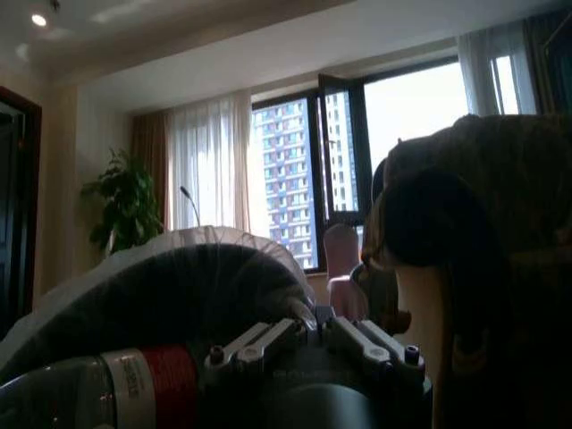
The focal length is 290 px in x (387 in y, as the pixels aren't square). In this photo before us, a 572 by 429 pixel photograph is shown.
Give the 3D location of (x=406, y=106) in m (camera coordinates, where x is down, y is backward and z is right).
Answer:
(-1.024, -3.481, 1.438)

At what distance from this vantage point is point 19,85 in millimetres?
2962

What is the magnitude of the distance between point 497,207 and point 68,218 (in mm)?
3602

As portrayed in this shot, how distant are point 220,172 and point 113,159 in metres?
1.285

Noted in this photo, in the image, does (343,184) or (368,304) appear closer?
(368,304)

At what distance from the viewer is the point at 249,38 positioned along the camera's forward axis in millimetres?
2791

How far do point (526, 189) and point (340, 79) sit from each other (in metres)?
2.701

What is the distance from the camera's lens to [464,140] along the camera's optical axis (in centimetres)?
131.5

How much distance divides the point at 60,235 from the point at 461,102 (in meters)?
4.505

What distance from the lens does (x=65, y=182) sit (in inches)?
119.06

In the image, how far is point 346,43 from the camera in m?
3.011

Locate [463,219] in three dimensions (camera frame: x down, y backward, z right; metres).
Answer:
(-0.001, -0.755, 0.463)

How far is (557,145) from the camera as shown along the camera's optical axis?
1193 millimetres

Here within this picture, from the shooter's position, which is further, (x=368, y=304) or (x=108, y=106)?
(x=108, y=106)

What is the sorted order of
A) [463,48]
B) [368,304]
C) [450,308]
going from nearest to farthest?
[450,308] < [368,304] < [463,48]

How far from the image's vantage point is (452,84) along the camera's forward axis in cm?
336.1

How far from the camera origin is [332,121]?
3502mm

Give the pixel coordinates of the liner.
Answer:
(206, 246)
